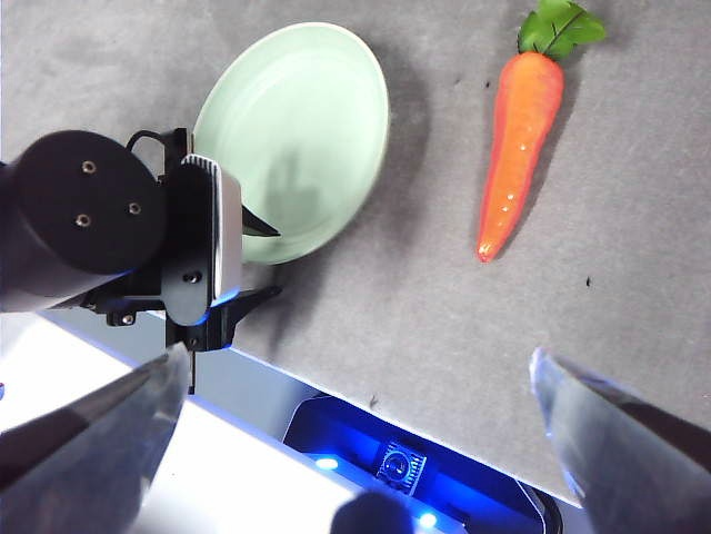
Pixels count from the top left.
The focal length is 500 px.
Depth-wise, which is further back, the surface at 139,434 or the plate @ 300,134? the plate @ 300,134
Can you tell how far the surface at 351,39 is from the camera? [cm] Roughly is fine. 40 centimetres
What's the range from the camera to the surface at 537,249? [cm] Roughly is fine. 33 centimetres
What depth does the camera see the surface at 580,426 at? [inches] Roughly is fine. 4 inches
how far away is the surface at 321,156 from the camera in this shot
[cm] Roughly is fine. 42 centimetres
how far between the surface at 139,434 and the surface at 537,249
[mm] 285 millimetres
